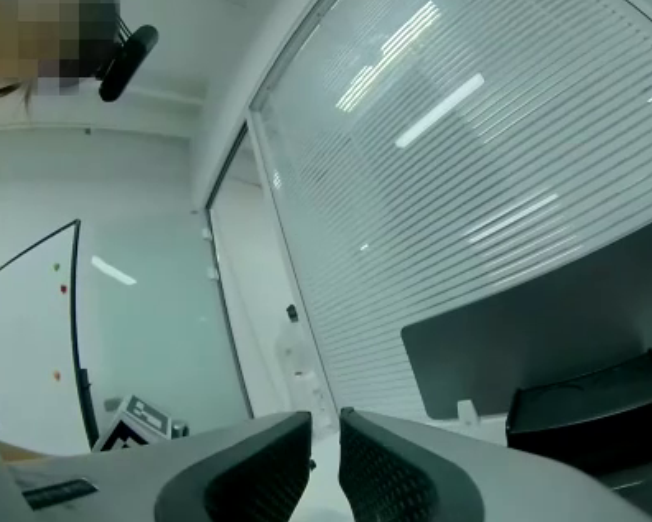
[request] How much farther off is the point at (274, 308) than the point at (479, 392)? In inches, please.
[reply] approximately 57.2 inches
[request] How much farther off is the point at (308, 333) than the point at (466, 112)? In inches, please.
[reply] approximately 15.2 inches
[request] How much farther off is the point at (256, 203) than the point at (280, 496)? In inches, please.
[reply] approximately 68.8 inches
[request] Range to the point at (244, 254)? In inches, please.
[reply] approximately 73.0 inches
